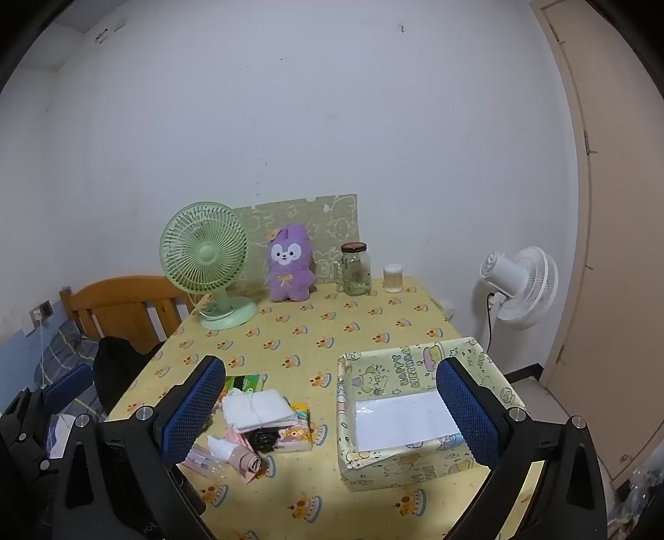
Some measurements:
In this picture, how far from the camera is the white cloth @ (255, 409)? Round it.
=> It's about 29cm away.
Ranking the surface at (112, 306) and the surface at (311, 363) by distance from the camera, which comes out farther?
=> The farther one is the surface at (112, 306).
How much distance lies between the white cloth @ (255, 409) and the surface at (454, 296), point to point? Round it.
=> It's about 83cm.
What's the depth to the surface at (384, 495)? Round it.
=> 22cm from the camera.
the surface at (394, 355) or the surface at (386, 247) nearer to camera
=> Looks like the surface at (394, 355).
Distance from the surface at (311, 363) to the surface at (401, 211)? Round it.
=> Looks like 56cm.
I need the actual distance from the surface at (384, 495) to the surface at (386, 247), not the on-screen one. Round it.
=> Estimated: 71cm.
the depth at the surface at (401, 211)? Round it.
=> 77cm from the camera.
